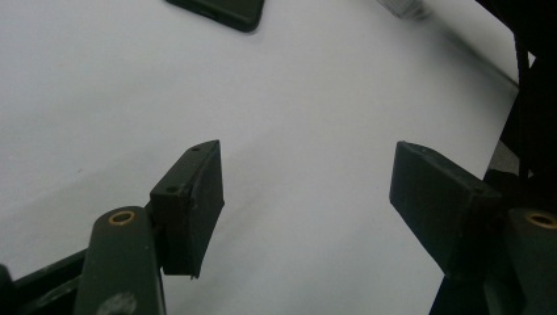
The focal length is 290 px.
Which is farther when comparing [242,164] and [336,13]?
[336,13]

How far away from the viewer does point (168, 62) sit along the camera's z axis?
18.6 cm

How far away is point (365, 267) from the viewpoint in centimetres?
17.0

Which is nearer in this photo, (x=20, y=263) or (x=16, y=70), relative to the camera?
(x=20, y=263)

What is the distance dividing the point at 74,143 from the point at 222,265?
0.317 ft

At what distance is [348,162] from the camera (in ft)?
0.67

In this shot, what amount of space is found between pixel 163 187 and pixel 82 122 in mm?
108

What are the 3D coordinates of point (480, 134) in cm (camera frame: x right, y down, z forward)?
(20.2, -2.3, 28.4)

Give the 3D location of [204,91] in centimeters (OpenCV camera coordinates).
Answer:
(-4.9, -4.3, 18.6)

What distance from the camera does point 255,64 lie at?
214mm

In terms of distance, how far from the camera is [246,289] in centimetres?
14.0

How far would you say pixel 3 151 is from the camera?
130mm

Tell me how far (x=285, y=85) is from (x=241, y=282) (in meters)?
0.14

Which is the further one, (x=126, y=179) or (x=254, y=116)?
(x=254, y=116)

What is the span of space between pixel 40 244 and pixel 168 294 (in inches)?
2.26

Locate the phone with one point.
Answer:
[217, 11]

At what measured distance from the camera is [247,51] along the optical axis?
217mm

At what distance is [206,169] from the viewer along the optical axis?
0.09 m
